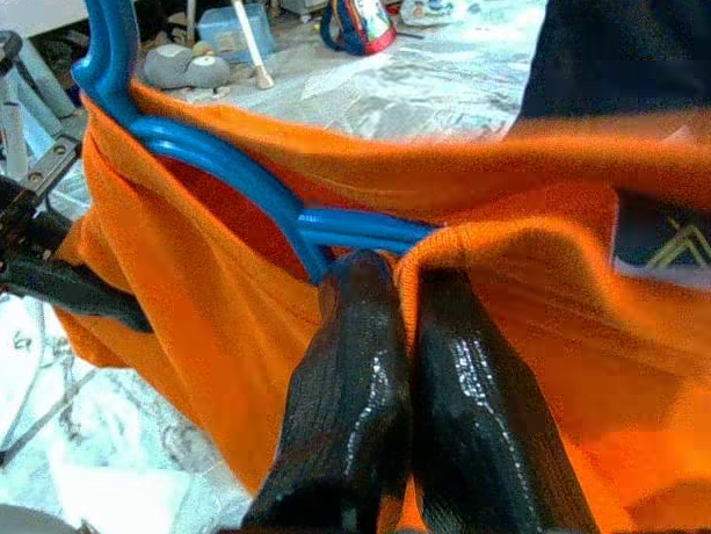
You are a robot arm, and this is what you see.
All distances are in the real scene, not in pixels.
Measure the straight-line distance from point (549, 52) to point (66, 242). No need to be exact. Tell me briefly.

Roughly 54 cm.

From where the camera sits, does point (66, 242) lie nearer than point (549, 52)? (Y/N)

Y

Is point (554, 106) nearer the camera than point (109, 296) is? (Y/N)

N

